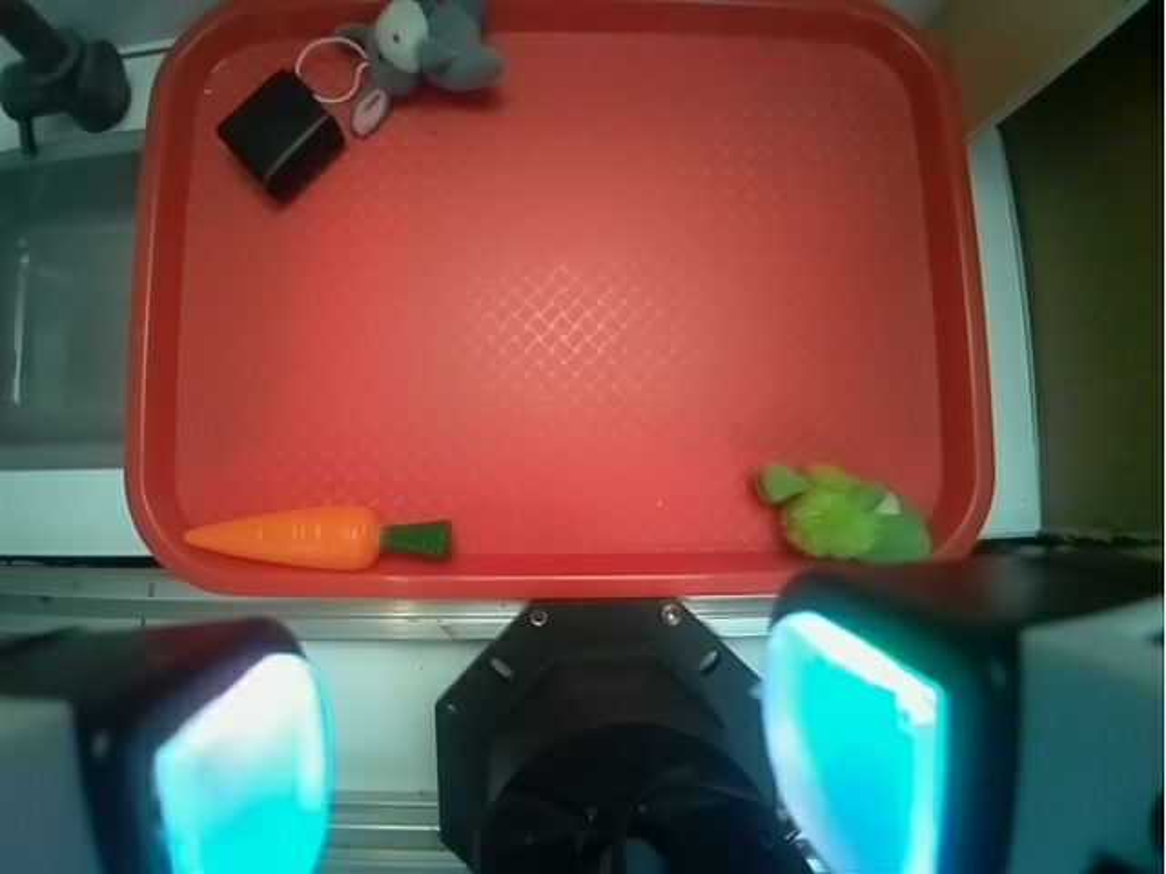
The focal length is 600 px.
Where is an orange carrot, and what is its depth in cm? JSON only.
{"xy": [314, 536], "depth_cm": 26.2}
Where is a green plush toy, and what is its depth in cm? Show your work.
Pixel: (842, 516)
Endpoints: (780, 508), (923, 520)
Span in the image = sqrt((923 - 780)^2 + (520 - 508)^2) = 144 px
True span: about 6.4 cm
Distance = focal length * true span / span in the image = 600 * 6.4 / 144 = 26.7 cm
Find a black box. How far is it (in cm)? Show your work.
Pixel: (283, 133)
Endpoints: (249, 97), (318, 173)
Span in the image = sqrt((318 - 249)^2 + (173 - 97)^2) = 103 px
True span: about 4.7 cm
Distance = focal length * true span / span in the image = 600 * 4.7 / 103 = 27.4 cm
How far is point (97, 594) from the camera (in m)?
0.278
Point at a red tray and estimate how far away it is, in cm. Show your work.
Pixel: (583, 310)
Endpoints: (133, 299), (979, 299)
Span in the image = 979 - 133 = 846 px
True span: about 40.9 cm
Distance = focal length * true span / span in the image = 600 * 40.9 / 846 = 29.0 cm
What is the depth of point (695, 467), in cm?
28.8
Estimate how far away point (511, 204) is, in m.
0.294
